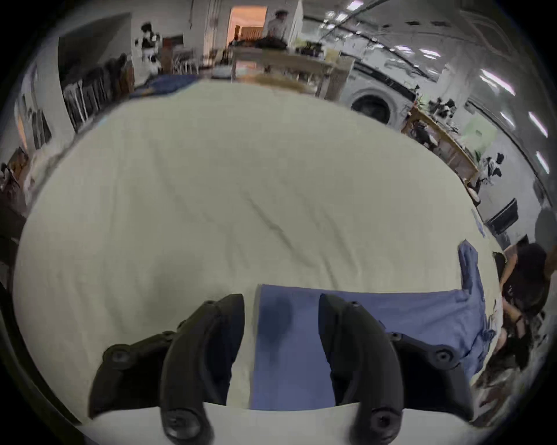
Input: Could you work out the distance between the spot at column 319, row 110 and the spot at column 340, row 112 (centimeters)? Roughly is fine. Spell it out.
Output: twelve centimetres
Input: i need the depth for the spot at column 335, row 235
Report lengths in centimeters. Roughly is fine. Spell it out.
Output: twenty centimetres
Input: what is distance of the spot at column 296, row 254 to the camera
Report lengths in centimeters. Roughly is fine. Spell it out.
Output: seventeen centimetres
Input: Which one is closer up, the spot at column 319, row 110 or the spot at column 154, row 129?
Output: the spot at column 154, row 129
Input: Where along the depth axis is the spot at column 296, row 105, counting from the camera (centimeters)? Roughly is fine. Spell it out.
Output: forty-four centimetres
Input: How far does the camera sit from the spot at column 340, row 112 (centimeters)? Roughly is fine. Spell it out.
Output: fifty-one centimetres
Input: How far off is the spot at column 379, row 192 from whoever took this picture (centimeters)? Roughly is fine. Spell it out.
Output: twenty-seven centimetres
